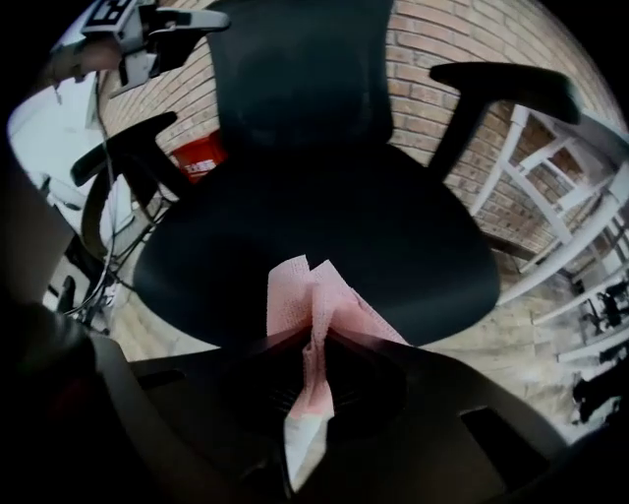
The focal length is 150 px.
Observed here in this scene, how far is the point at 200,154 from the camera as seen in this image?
1.451 feet

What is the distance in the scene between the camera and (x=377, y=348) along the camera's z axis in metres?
0.062

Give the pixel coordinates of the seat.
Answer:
(323,207)

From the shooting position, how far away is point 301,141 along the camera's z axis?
1.188 ft

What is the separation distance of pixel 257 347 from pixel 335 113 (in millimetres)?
472

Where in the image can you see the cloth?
(294, 294)

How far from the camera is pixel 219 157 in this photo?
0.452m

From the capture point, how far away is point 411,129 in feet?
1.291

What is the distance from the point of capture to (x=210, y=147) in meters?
0.412

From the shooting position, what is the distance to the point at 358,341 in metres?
0.074

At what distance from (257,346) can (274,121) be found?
0.478 metres

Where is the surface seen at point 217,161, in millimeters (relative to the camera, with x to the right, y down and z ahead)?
(-401, -354, 468)

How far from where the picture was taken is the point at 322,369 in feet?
0.302

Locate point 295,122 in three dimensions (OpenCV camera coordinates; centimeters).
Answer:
(-6.2, -34.4, 32.0)
